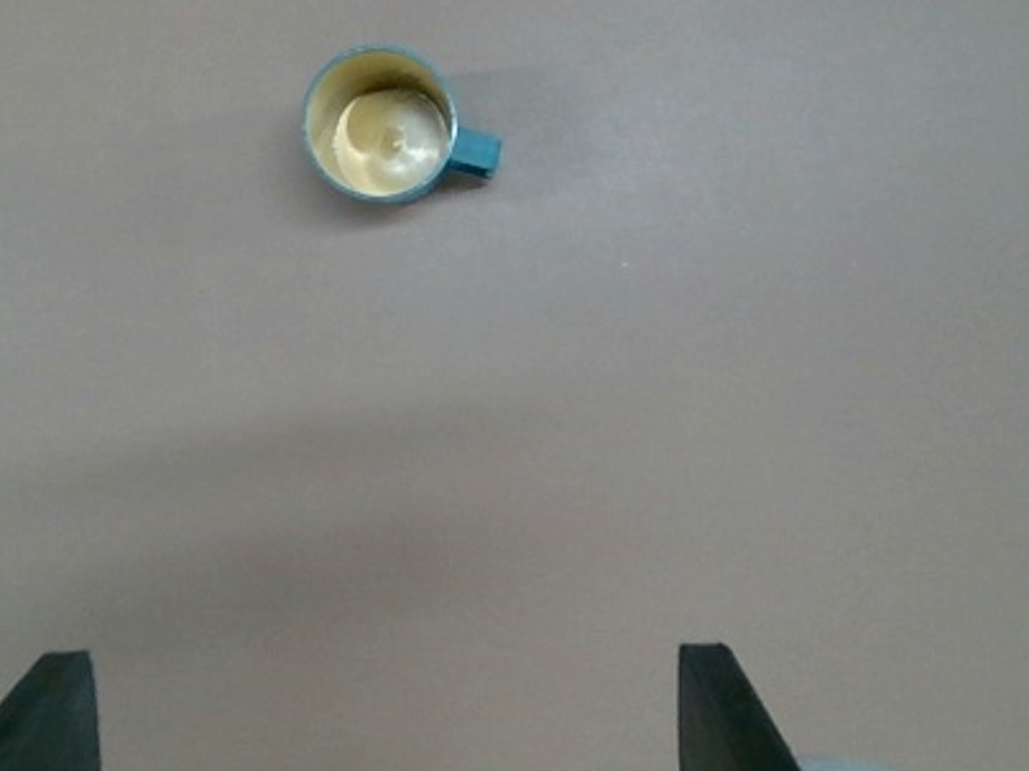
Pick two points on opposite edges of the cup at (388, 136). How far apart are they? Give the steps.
Physical size: about 8.9 cm
Edge pixels: (335, 185), (445, 86)
Size in the image = sqrt((445 - 335)^2 + (185 - 86)^2) = 148 px
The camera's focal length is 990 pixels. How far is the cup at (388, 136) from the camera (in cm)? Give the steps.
Depth = focal length * physical size / size in the image = 990 * 8.9 / 148 = 59.5 cm
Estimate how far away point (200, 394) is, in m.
0.622
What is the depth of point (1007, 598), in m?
0.607
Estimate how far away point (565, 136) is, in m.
0.606
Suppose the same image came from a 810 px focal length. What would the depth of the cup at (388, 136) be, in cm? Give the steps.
Depth = focal length * physical size / size in the image = 810 * 8.9 / 148 = 48.7 cm
